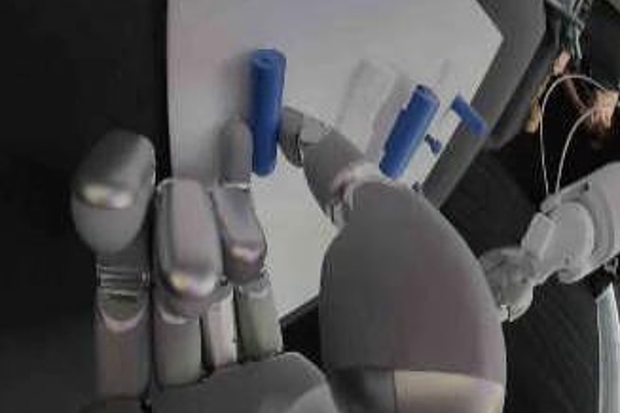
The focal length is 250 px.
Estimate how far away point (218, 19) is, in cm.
8.6
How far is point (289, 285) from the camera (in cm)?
29.4
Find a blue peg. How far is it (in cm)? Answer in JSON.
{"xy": [264, 108], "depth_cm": 11.4}
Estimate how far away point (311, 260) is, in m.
0.28
